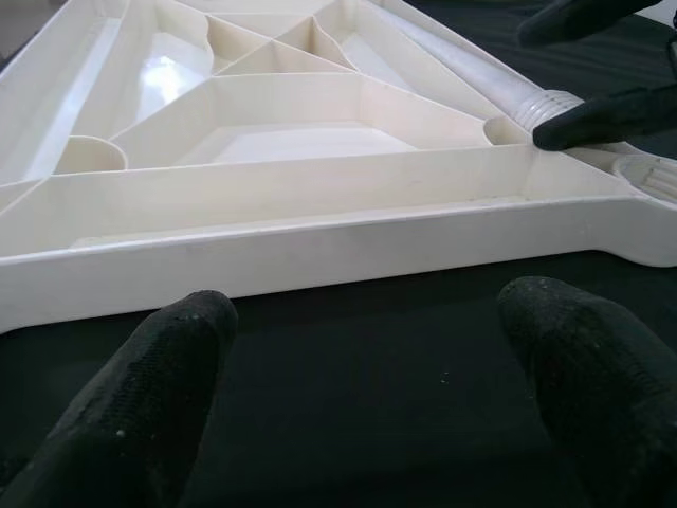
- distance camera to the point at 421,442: 5.9 inches
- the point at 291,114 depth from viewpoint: 12.1 inches
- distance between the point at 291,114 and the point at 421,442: 9.3 inches
